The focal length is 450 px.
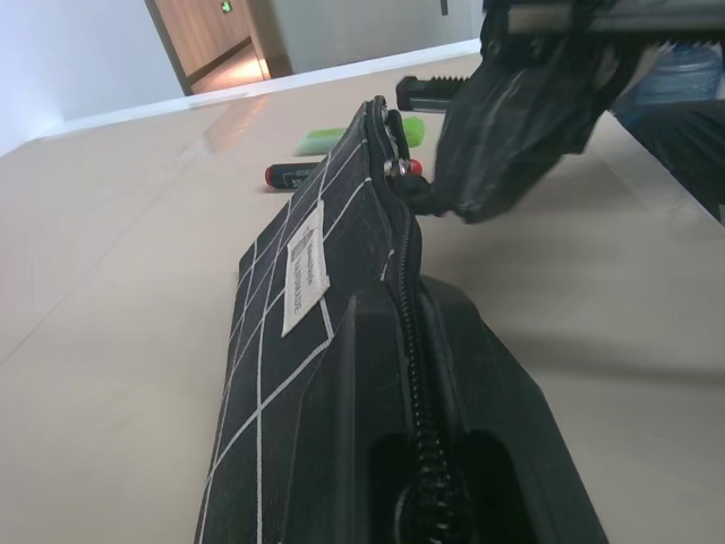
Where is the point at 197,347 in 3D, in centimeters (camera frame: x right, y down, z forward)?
(-8.9, 4.0, 24.0)

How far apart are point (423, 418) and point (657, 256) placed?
199 millimetres

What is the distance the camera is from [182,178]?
0.46 meters

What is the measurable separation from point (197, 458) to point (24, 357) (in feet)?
0.57

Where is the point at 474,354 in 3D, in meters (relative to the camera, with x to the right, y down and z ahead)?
(0.016, 0.012, 0.066)

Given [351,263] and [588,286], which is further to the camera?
[588,286]

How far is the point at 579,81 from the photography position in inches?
4.93

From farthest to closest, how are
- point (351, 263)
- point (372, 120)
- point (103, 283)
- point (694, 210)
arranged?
point (103, 283) → point (694, 210) → point (372, 120) → point (351, 263)

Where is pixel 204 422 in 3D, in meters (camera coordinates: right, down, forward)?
(-0.070, 0.066, 0.197)

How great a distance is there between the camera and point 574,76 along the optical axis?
0.410ft

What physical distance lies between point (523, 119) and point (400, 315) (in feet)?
0.24

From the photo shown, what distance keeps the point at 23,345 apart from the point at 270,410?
9.82 inches

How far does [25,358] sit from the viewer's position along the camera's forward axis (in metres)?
0.27

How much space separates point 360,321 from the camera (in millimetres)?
72

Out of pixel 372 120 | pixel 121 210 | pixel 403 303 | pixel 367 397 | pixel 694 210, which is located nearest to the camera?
pixel 367 397

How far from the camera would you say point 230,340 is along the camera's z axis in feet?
0.75

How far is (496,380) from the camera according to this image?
0.208 ft

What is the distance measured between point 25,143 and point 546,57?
0.94 m

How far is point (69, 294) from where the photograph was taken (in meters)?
0.33

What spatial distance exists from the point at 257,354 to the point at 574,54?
139 millimetres

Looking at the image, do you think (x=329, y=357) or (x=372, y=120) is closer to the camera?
(x=329, y=357)

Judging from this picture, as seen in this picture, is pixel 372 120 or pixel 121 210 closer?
pixel 372 120

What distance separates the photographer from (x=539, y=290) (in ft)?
0.68
